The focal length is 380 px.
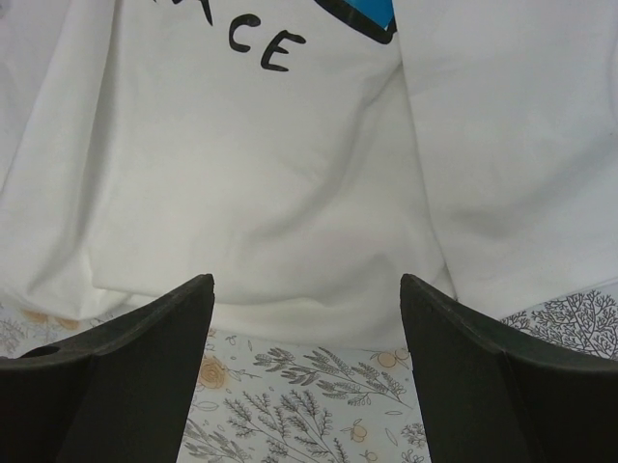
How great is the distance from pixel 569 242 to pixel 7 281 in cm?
42.0

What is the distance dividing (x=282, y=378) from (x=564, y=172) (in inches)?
8.52

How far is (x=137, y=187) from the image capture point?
27.8cm

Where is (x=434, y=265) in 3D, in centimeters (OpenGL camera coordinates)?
(7.0, -1.7, -21.4)

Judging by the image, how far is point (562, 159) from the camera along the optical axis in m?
0.19

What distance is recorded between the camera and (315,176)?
0.763ft

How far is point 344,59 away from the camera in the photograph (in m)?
0.21

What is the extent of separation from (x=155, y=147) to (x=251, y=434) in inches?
8.94

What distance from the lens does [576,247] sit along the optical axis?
195mm

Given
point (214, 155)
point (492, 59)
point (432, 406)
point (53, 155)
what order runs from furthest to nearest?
point (53, 155) → point (214, 155) → point (492, 59) → point (432, 406)

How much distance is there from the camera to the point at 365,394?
0.25 m

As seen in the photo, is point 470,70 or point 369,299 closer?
point 470,70

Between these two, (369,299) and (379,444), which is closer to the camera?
(369,299)

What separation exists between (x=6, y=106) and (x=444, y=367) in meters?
0.38

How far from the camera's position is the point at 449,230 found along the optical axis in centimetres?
20.7

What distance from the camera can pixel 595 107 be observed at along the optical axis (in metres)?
0.18

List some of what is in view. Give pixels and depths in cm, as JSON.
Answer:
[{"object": "T-shirt", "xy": [262, 193], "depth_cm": 24.7}, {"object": "letters", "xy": [268, 53], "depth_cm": 22.6}]

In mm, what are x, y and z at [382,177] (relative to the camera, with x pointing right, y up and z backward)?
(42, 33, -216)
